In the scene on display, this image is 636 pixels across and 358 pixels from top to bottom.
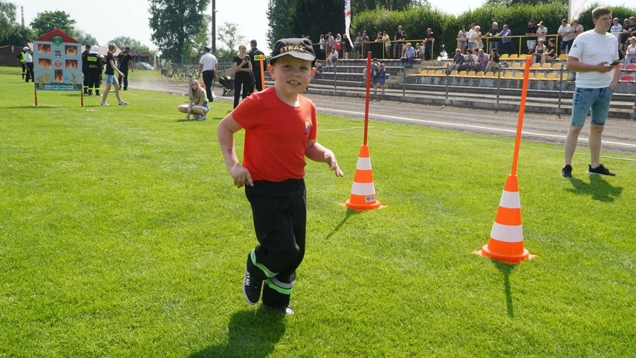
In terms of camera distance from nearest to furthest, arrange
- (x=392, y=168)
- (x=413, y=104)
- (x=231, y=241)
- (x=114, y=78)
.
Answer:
(x=231, y=241), (x=392, y=168), (x=114, y=78), (x=413, y=104)

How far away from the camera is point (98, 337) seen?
119 inches

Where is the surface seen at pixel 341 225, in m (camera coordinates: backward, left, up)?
(-5.15, -0.24, -0.46)

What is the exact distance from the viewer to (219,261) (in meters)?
4.15

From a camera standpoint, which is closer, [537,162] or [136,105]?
[537,162]

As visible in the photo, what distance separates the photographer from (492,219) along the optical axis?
208 inches

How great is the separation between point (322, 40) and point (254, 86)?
23254 mm

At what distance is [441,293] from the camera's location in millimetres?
3614

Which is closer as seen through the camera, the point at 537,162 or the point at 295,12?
the point at 537,162

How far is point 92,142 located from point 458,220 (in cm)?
732

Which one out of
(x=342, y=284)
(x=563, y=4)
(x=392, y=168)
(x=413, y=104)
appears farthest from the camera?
(x=563, y=4)

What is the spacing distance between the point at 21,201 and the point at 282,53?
4178 mm

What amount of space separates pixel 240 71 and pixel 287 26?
49922 mm

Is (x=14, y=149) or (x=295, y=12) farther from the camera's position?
(x=295, y=12)

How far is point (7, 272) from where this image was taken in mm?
3889

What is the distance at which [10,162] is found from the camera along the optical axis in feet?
25.7

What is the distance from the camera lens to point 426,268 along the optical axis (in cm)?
407

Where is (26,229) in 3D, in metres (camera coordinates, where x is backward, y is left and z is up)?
(-4.85, 2.66, -0.47)

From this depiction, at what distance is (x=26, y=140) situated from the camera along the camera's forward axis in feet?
32.5

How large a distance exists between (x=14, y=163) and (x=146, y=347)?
6094 millimetres

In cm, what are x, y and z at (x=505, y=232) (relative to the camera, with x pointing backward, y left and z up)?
(-425, -155, -44)

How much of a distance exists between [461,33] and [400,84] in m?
4.28

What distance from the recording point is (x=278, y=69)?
10.2ft
